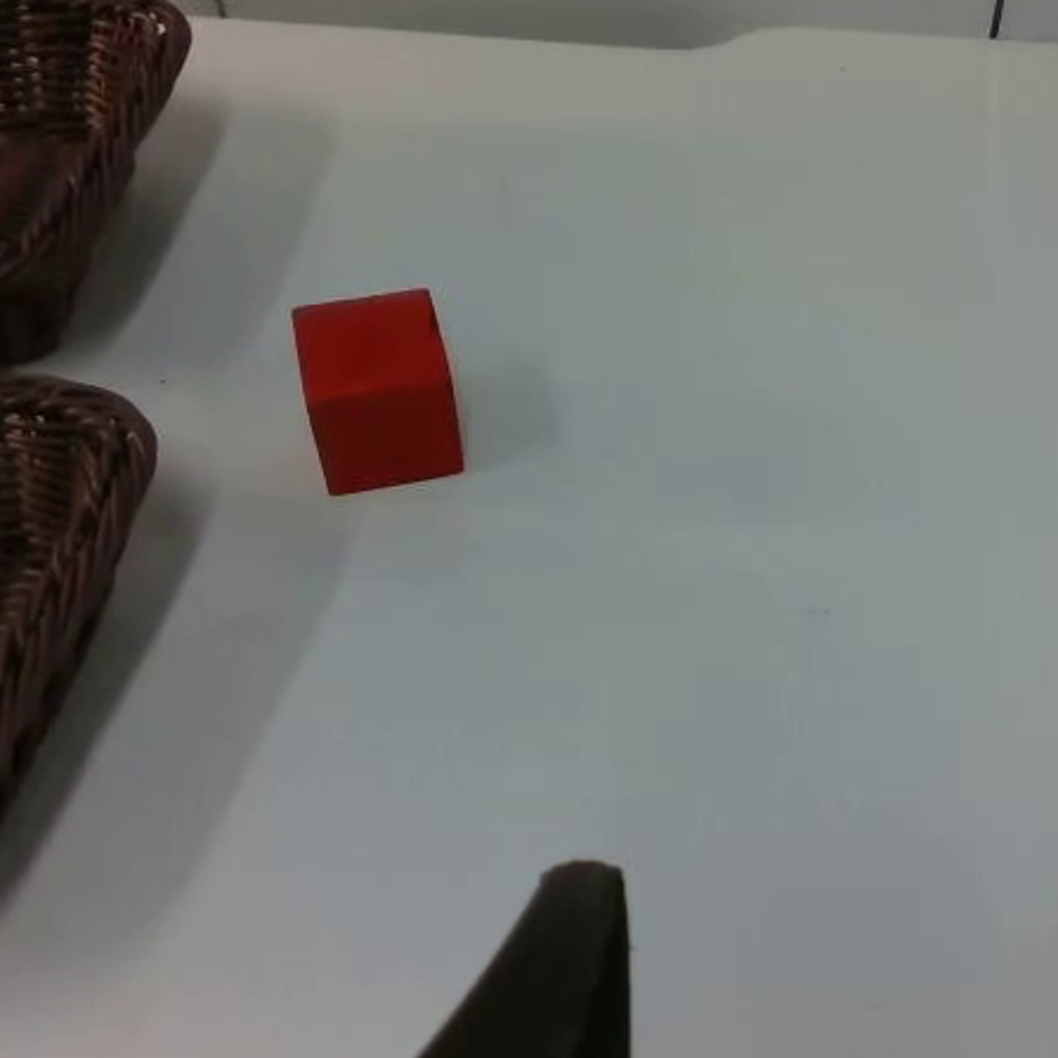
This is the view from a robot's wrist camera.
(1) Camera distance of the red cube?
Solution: about 0.487 m
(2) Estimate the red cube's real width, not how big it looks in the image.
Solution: about 0.049 m
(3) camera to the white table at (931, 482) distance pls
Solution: about 0.525 m
